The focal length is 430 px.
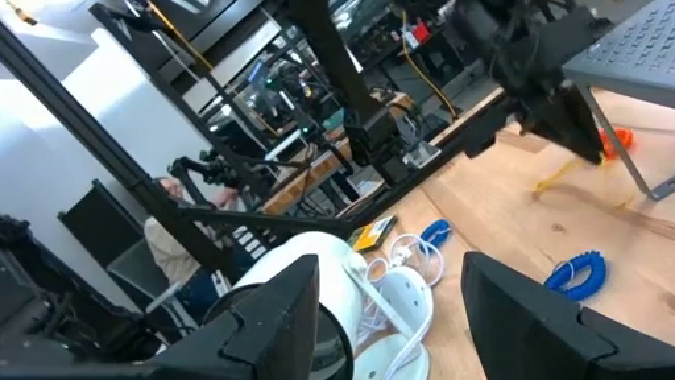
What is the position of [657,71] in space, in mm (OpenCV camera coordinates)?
(171, -63, 221)

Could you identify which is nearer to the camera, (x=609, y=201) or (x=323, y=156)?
(x=609, y=201)

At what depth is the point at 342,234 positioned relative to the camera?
0.783 meters

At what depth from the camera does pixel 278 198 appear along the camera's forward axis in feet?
6.245

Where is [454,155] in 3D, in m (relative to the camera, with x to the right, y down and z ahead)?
(0.210, -0.062, 0.766)

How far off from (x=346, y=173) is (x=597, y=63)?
1.584 meters

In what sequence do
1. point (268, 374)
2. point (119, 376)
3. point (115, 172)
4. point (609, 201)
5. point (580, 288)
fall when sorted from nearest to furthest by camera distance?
point (119, 376), point (268, 374), point (580, 288), point (609, 201), point (115, 172)

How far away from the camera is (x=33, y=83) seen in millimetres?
695

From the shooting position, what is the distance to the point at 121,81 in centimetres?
349.0

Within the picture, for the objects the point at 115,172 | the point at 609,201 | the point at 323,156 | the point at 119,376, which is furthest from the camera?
the point at 323,156

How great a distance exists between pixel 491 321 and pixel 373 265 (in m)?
0.525

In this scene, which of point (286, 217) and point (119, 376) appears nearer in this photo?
point (119, 376)

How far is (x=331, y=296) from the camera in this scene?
324 millimetres

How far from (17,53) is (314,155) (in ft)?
4.400

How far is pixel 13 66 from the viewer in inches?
27.02

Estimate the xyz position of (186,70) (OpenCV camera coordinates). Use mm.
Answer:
(-1214, -960, 3567)

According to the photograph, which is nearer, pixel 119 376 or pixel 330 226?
pixel 119 376

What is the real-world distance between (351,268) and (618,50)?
0.851 feet

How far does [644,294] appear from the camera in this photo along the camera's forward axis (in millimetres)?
275

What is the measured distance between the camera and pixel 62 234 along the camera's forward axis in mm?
3551

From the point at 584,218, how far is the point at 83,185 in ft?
12.758

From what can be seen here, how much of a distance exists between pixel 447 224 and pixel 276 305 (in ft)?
1.643

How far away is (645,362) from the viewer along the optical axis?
0.053m
